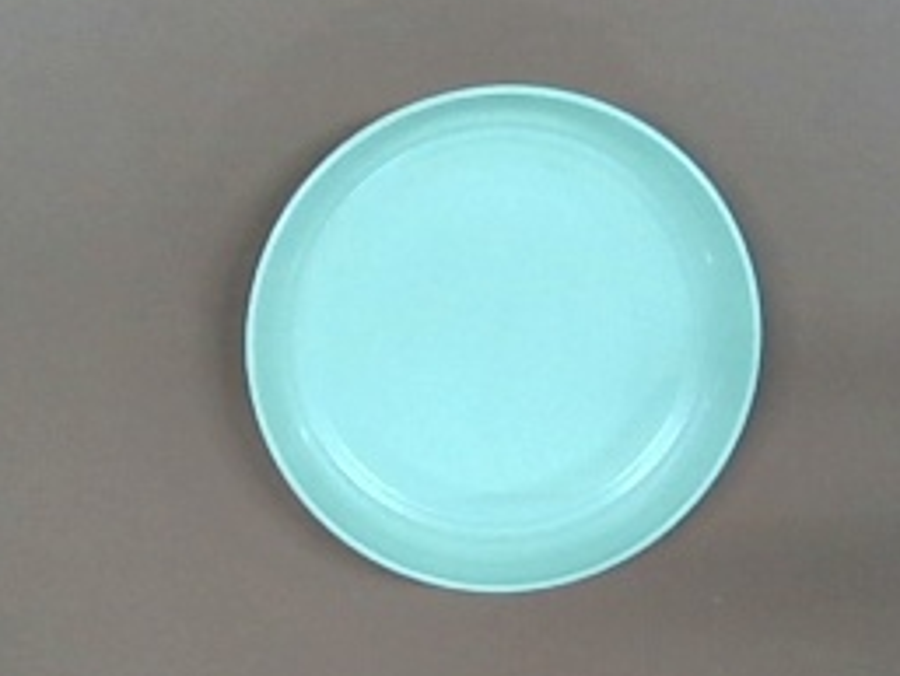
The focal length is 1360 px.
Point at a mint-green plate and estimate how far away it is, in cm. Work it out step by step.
Location: (502, 341)
Endpoints: (246, 339), (761, 339)
Span in the image = 761 - 246 = 515 px
Actual span ≈ 19.8 cm
Distance from the camera = focal length · actual span / span in the image = 1360 · 19.8 / 515 = 52.3 cm
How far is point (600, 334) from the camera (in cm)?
54.2
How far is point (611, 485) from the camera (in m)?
0.556
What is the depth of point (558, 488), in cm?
55.9
